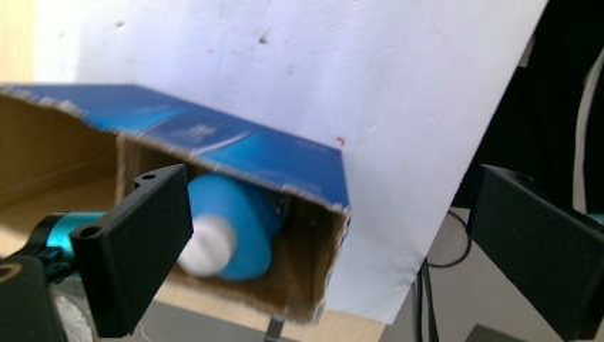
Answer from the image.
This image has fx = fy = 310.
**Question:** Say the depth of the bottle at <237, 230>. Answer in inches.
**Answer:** 7.6

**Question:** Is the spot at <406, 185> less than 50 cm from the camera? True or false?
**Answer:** True.

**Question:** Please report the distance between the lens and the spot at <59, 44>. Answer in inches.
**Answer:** 13.5

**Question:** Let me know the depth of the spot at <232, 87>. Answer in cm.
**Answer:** 33.9

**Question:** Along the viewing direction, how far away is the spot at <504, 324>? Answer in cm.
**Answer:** 118.3

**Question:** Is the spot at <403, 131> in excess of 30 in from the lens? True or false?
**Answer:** False.

